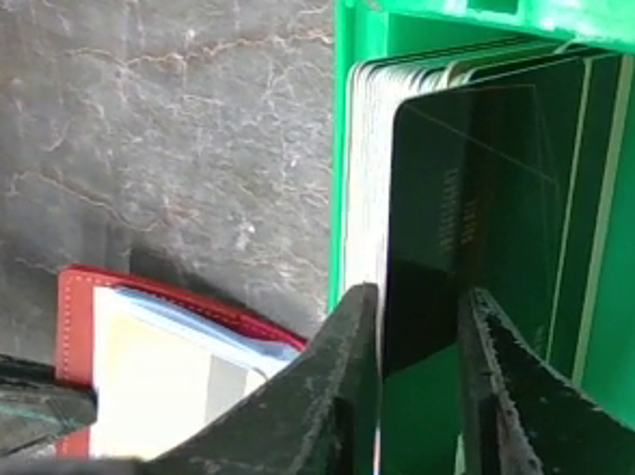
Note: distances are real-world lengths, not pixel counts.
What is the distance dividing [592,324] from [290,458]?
126mm

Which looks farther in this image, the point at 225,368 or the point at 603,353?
the point at 225,368

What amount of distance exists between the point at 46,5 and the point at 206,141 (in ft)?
0.235

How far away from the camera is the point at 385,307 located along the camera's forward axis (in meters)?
0.131

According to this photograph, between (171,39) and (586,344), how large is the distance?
0.143 meters

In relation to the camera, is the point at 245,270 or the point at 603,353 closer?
the point at 603,353

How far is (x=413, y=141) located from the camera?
0.407ft

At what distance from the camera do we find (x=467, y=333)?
12.1 cm

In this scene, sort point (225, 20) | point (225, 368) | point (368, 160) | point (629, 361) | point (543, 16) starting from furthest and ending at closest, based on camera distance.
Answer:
1. point (225, 368)
2. point (225, 20)
3. point (629, 361)
4. point (368, 160)
5. point (543, 16)

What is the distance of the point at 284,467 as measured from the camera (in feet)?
0.255

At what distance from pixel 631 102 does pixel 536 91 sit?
0.132 feet

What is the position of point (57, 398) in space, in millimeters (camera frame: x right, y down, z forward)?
(-82, 51, 284)

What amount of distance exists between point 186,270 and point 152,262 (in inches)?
0.59

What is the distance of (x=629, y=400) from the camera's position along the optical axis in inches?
7.46

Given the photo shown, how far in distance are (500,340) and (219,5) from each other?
150 mm

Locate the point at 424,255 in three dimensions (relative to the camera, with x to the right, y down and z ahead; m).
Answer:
(0.017, 0.003, 0.133)

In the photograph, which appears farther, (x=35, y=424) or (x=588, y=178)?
(x=35, y=424)

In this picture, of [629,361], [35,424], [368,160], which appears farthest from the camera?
[35,424]

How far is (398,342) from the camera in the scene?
0.441ft

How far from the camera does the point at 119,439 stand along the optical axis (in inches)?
11.72

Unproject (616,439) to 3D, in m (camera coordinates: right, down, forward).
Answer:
(0.029, 0.020, 0.080)

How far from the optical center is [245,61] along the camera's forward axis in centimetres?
23.3

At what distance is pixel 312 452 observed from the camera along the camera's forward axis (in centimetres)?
8.1
